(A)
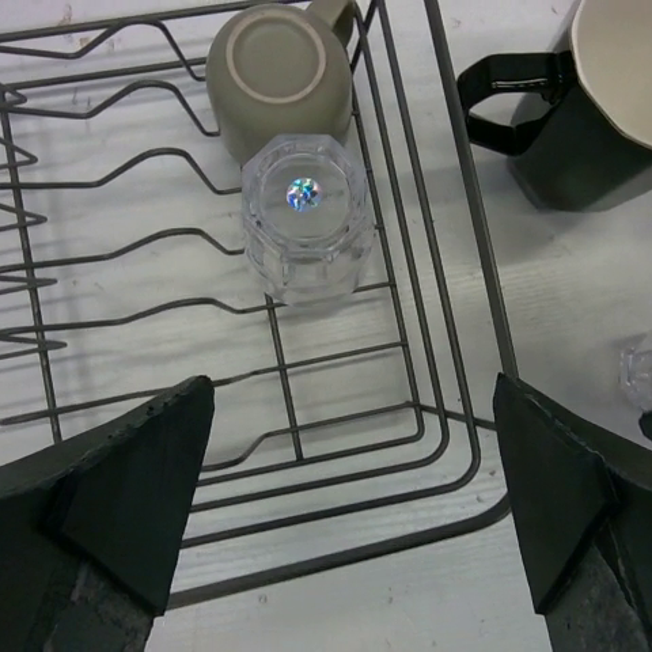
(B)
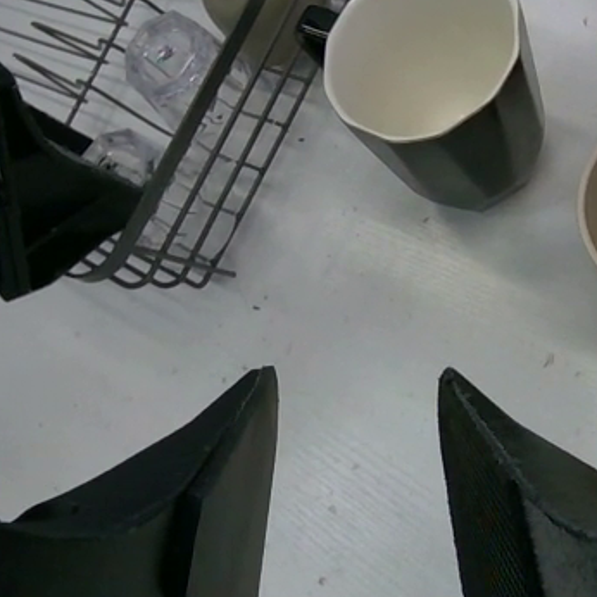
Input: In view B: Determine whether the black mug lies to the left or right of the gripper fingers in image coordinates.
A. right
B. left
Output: A.
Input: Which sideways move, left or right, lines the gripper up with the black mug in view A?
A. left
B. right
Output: B.
